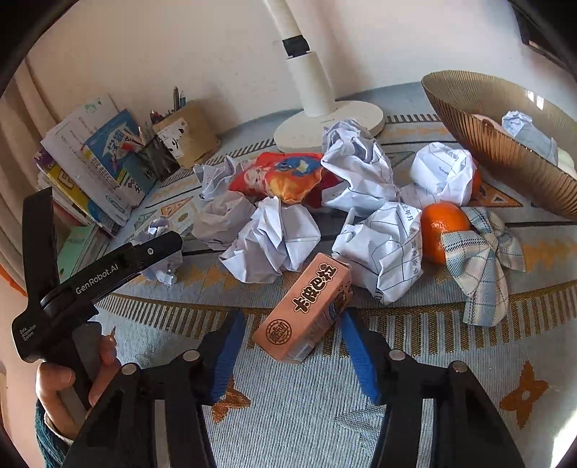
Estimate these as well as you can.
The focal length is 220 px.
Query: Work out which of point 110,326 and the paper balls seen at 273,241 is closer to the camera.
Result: paper balls seen at 273,241
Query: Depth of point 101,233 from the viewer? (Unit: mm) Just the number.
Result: 365
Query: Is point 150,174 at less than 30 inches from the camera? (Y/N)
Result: Y
